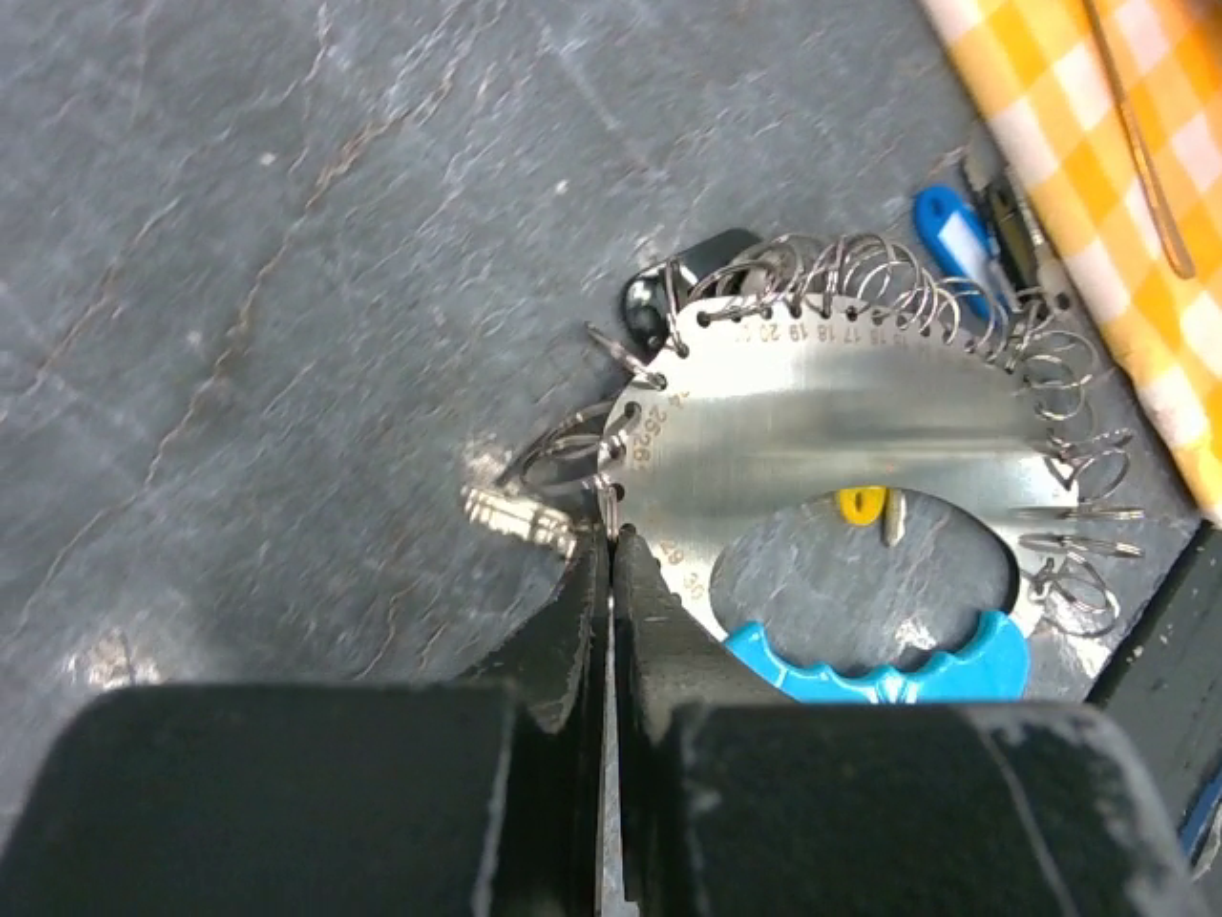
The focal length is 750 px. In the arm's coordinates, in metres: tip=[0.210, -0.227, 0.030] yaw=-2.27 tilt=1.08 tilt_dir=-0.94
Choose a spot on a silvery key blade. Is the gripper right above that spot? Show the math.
Silvery key blade: pixel (516, 516)
Going straight down, the gripper lands at: (575, 556)
Error right in the image ≈ -0.014 m
Error up in the image ≈ 0.009 m
Image right, in the arm's axes = (cos(yaw), sin(yaw)) = (cos(-2.27), sin(-2.27)) = (-0.644, -0.765)
Image up, in the arm's axes = (-sin(yaw), cos(yaw)) = (0.765, -0.644)
Move = error right × image right + error up × image up = -0.014 × (-0.644, -0.765) + 0.009 × (0.765, -0.644) = (0.016, 0.005) m
New position = tip + move = (0.210, -0.227) + (0.016, 0.005) = (0.226, -0.222) m
Distance to move = √(0.016² + 0.005²) = 0.017 m
Lined up (within 0.02 m)? 0.017 < 0.02, so yes
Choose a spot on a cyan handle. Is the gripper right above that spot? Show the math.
Cyan handle: pixel (978, 671)
Going straight down, the gripper lands at: (575, 556)
Error right in the image ≈ 0.119 m
Error up in the image ≈ -0.032 m
Image right, in the arm's axes = (cos(yaw), sin(yaw)) = (cos(-2.27), sin(-2.27)) = (-0.644, -0.765)
Image up, in the arm's axes = (-sin(yaw), cos(yaw)) = (0.765, -0.644)
Move = error right × image right + error up × image up = 0.119 × (-0.644, -0.765) + (-0.032) × (0.765, -0.644) = (-0.101, -0.070) m
New position = tip + move = (0.210, -0.227) + (-0.101, -0.070) = (0.109, -0.297) m
Distance to move = √((-0.101)² + (-0.070)²) = 0.123 m
Lined up (within 0.02 m)? 0.123 ≥ 0.02, so no
